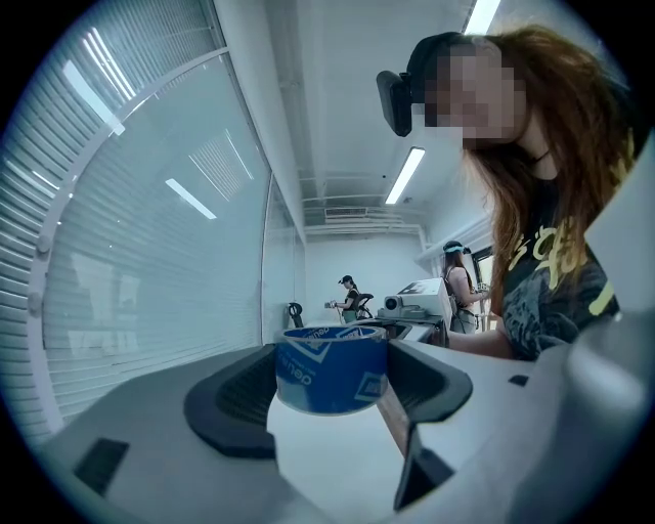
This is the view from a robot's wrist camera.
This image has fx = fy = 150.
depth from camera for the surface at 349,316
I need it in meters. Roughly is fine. 2.7 meters
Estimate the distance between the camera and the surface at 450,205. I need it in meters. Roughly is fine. 2.6 meters
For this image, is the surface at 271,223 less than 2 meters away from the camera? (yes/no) yes
